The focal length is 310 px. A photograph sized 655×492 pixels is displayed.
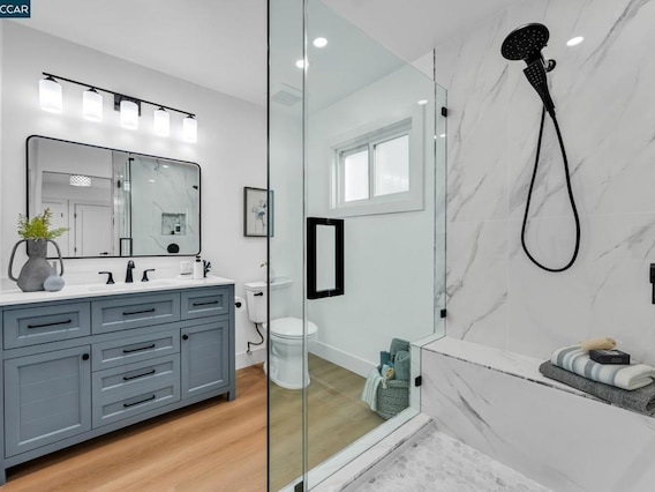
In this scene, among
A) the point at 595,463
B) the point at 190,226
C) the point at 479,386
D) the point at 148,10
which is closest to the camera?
the point at 595,463

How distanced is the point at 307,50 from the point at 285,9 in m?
0.15

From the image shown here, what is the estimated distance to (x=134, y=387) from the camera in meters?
1.90

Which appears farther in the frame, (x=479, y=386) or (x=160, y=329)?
(x=160, y=329)

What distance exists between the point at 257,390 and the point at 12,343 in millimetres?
1531

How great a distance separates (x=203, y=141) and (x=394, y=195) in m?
1.81

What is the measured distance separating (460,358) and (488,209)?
82 centimetres

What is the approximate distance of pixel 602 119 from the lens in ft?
4.49

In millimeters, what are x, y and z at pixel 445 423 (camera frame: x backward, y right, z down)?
(-1583, 605, 905)

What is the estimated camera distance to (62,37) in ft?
6.68

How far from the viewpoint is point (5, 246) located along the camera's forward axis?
72.3 inches

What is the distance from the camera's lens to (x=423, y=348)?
1.71m

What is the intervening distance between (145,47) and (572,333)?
121 inches

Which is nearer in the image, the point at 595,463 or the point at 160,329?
the point at 595,463

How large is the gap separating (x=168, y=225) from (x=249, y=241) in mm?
727

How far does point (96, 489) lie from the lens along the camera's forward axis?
148 centimetres

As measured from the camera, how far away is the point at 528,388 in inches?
51.9

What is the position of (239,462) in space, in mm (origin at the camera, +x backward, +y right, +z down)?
(-1656, -472, 1157)

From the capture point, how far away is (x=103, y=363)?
1.79 metres

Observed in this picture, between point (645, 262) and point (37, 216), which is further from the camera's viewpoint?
point (37, 216)

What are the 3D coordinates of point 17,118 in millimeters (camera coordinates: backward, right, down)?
(-1894, -1894, -780)

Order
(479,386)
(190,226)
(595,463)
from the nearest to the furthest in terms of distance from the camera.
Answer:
1. (595,463)
2. (479,386)
3. (190,226)

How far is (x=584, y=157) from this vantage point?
142 centimetres
